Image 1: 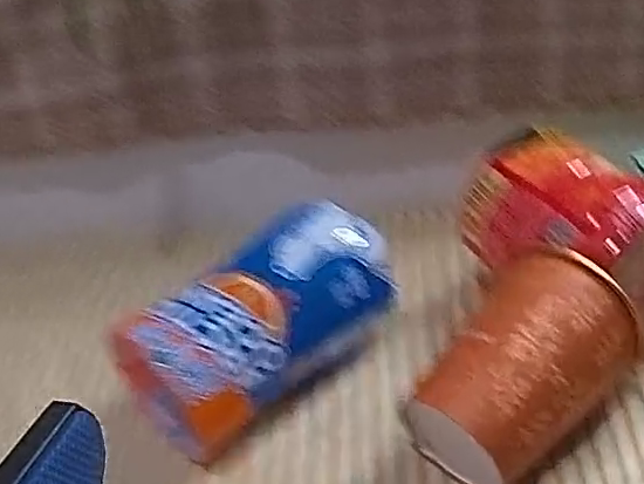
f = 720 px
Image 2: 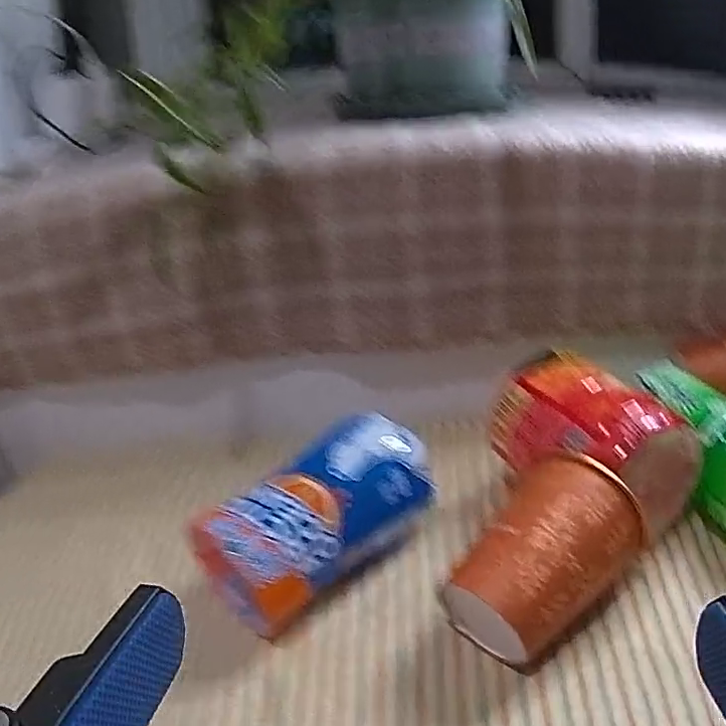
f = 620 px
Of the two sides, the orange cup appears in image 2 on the right.
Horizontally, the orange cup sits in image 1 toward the right.
